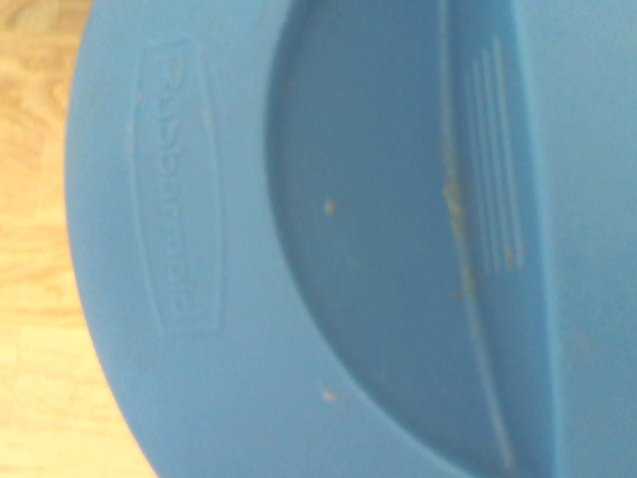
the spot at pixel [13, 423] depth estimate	33.2 cm
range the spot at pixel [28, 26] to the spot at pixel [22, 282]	13.2 cm
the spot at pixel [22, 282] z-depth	33.8 cm
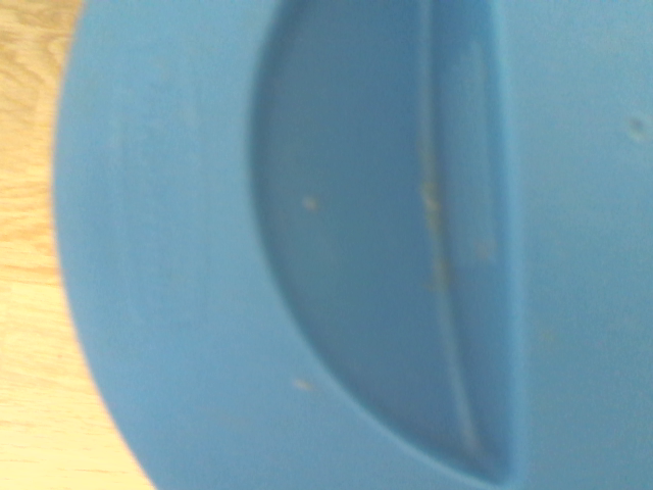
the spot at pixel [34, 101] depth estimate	31.5 cm
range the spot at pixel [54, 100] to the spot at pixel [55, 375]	13.7 cm
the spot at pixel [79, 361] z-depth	31.0 cm
